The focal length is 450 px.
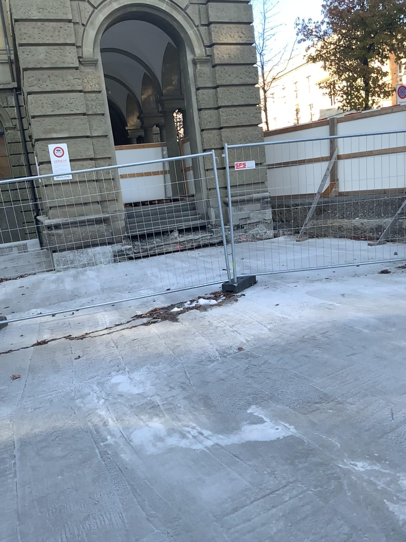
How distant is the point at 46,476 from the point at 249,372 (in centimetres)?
168

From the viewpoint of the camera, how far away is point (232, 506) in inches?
85.4

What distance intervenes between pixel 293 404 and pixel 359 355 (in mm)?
903

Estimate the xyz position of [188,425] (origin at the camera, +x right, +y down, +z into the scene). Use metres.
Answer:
(-0.09, 1.05, 2.95)

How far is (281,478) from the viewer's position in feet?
7.57

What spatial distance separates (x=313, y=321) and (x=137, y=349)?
1797 millimetres

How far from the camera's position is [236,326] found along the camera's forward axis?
15.6ft

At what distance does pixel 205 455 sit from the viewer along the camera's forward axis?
2600 mm

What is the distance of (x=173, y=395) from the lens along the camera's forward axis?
11.2 ft

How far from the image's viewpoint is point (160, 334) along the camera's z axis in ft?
16.2

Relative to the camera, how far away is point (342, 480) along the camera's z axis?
7.29 feet

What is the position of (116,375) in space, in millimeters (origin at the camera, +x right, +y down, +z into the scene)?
(-756, 967, 3963)

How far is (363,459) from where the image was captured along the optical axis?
2352 mm

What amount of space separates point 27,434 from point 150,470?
112cm

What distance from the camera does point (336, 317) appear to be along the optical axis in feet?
15.0

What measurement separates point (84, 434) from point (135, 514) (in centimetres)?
95

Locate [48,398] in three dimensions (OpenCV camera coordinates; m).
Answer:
(-1.26, 1.09, 3.68)
